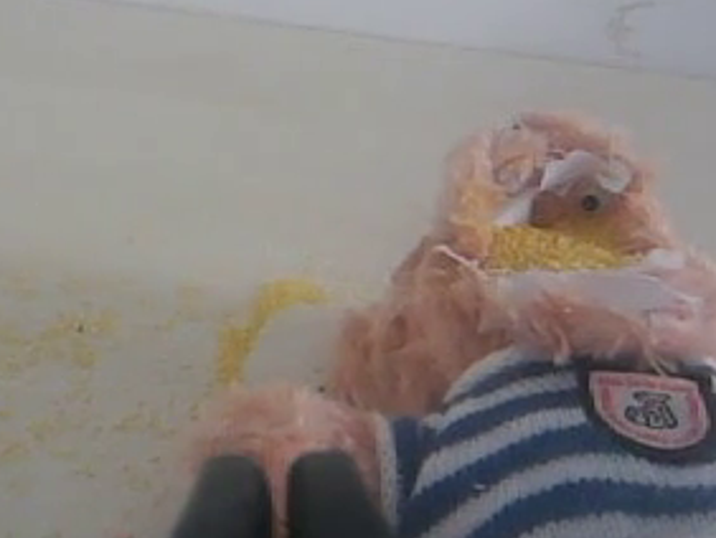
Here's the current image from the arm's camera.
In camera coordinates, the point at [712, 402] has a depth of 30.9 centimetres.
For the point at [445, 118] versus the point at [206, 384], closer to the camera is the point at [206, 384].
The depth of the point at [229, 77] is 61.2 centimetres.
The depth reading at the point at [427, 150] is 57.9 centimetres.
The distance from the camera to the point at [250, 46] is 64.6 centimetres.
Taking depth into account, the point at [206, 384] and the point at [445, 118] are 24.0 centimetres apart.
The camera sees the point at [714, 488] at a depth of 27.8 centimetres.
